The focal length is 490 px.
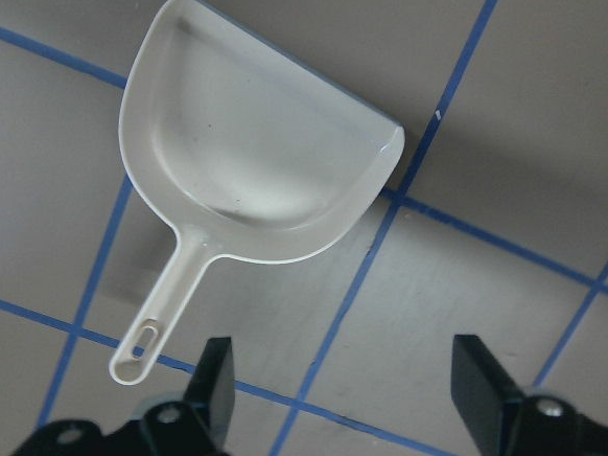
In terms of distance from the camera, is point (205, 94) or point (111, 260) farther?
point (111, 260)

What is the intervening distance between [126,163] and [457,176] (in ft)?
0.971

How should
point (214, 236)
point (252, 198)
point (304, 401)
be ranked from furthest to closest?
1. point (304, 401)
2. point (252, 198)
3. point (214, 236)

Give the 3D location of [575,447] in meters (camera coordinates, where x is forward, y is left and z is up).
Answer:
(0.086, -0.048, -0.039)

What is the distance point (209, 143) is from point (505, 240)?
0.988ft

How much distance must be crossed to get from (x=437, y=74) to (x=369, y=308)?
0.759ft

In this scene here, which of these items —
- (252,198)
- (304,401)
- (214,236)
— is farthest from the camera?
(304,401)

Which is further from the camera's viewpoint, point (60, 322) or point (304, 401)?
point (304, 401)

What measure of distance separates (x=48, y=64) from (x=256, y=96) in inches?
6.91

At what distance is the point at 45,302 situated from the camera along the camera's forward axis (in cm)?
46.8

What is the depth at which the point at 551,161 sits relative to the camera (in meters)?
0.466

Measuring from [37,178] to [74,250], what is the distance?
0.072 metres

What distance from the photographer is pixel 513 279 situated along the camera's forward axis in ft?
1.630

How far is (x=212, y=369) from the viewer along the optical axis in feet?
0.405

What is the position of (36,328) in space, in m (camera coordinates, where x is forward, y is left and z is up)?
(0.474, 0.260, -0.098)

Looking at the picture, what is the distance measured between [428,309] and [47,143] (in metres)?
0.392

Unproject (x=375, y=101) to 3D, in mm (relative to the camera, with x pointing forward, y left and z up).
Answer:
(440, -64, 113)

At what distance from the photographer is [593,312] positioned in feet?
1.686

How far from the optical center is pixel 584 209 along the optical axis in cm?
48.2

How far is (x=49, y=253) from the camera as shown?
0.456 metres

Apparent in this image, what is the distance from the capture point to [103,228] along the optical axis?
0.453m

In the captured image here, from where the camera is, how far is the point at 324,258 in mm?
477

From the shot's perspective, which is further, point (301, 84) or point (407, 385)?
point (407, 385)
